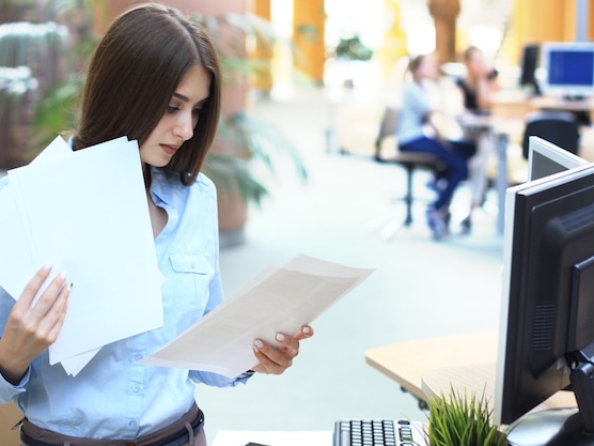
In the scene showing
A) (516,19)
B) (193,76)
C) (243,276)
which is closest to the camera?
(193,76)

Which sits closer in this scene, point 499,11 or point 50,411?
point 50,411

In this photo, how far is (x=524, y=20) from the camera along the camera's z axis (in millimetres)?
16355

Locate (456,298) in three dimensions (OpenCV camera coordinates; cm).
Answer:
(92, 44, 571)

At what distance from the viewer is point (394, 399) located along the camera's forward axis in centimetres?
414

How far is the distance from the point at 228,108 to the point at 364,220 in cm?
201

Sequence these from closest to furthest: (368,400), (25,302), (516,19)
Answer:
(25,302) → (368,400) → (516,19)

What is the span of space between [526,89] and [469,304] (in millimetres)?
5319

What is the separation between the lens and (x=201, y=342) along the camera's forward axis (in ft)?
5.23

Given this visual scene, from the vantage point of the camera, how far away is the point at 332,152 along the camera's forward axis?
11.0 meters

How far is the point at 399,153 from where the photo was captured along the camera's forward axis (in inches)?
299

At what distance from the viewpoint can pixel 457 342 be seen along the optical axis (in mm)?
2380

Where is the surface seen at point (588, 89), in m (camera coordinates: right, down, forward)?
(2.72, -1.25, 9.29)

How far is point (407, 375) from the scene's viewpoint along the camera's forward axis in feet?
7.25

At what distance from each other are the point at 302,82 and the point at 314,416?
2199mm

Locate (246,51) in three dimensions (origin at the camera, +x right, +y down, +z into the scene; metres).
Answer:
(-0.31, -1.03, 6.00)

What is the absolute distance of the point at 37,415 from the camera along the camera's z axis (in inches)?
66.1

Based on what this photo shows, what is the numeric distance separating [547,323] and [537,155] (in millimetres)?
506

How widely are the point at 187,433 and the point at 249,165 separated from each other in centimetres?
542

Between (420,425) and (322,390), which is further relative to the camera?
(322,390)

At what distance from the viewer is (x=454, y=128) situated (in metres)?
9.55

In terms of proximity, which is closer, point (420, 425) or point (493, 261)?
point (420, 425)

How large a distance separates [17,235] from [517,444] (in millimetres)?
866
